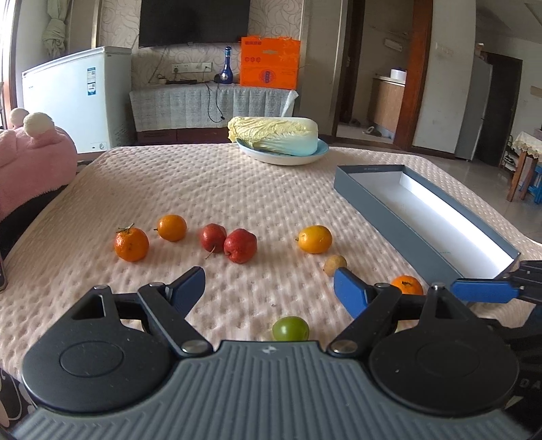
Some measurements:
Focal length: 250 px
* **camera range to point column 420, row 64:** 1.95 metres
* **point column 464, row 72 → point column 199, row 11 length:** 2.90 metres
* **dist point column 420, row 64 to point column 412, row 135:** 0.81 metres
* **point column 412, row 135 camera range:** 2.39 metres
* **sensor-to-point column 199, row 11 distance:** 1.47 metres
